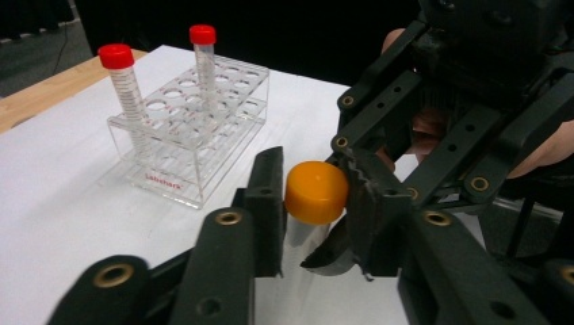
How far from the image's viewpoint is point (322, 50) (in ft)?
2.930

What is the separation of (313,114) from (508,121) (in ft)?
0.982

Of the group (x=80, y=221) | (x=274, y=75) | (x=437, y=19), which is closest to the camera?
(x=437, y=19)

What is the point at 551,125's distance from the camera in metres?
0.102

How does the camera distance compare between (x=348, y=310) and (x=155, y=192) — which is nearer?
(x=348, y=310)

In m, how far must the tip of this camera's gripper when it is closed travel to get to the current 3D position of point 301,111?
0.302

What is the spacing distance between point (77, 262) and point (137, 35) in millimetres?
1384

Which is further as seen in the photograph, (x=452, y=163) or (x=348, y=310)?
(x=348, y=310)

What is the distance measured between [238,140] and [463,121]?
10.34 inches

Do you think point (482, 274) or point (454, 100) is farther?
point (454, 100)

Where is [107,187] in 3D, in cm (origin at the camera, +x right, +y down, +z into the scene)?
(-16.8, 2.3, 27.4)

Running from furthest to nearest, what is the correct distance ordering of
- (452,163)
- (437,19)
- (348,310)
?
(348,310) > (437,19) > (452,163)

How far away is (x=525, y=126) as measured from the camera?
0.101 metres

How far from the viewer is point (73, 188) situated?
268 mm

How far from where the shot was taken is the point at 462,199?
10.7cm

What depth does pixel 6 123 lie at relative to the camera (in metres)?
0.355

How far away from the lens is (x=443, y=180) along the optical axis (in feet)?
0.350

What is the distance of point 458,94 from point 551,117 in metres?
0.033

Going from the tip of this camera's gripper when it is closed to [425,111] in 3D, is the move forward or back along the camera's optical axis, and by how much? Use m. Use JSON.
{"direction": "forward", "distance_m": 0.038}

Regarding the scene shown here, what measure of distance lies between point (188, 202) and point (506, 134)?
24.0 centimetres

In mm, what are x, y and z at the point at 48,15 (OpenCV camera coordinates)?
(-1581, -976, 1932)

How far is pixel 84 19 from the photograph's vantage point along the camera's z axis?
3.861 ft

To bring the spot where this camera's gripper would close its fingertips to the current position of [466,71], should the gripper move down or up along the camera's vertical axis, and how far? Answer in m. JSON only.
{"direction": "up", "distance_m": 0.045}

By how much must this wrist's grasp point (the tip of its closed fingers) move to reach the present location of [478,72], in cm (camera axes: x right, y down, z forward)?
(6.6, -4.3, 0.1)

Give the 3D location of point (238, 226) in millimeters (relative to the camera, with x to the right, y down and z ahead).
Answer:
(-11, 15, 67)

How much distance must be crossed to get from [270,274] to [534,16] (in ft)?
0.385

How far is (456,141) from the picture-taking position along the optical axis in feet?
0.362
